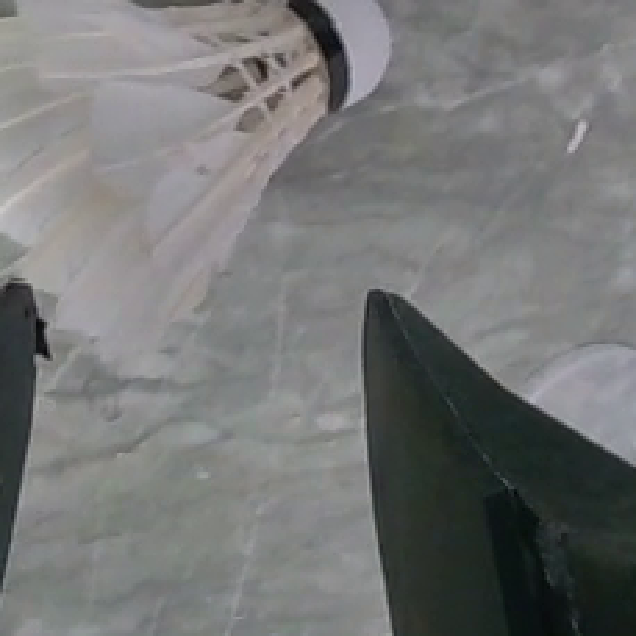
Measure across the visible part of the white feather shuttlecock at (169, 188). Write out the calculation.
Real span ≈ 5.6 cm
Opposite edges: (162, 10), (175, 318)
Apparent span = √((175 - 162)² + (318 - 10)²) = 308 px
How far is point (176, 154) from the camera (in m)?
0.181
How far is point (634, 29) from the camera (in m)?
0.269
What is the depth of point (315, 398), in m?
0.275
